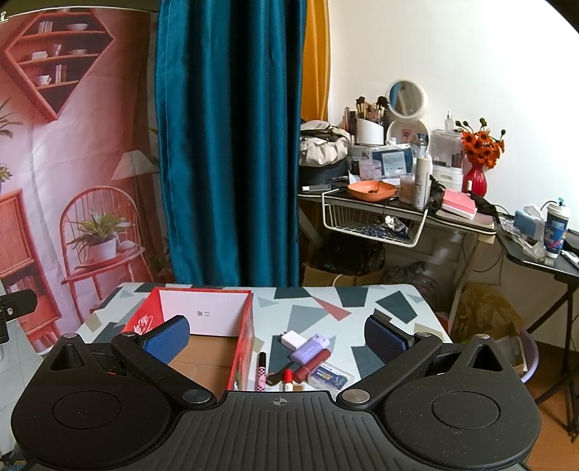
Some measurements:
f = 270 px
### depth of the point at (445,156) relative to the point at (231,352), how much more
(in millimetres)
About 382 millimetres.

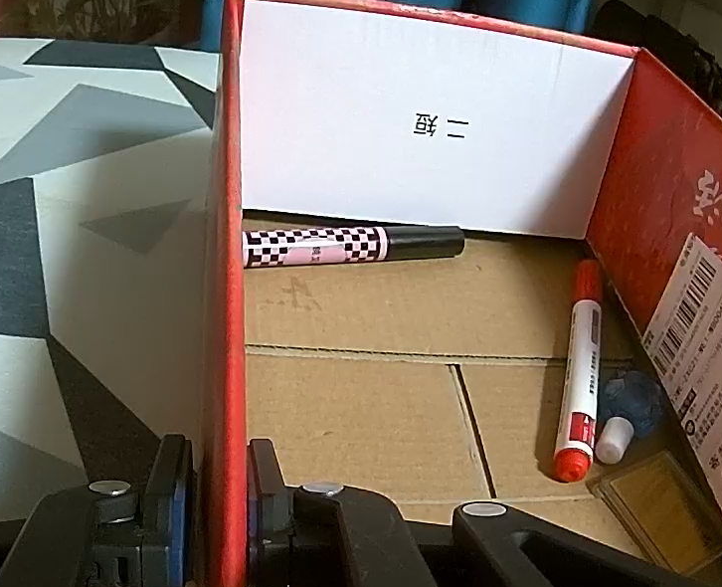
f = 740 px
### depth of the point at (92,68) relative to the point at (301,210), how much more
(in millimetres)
About 139 millimetres.

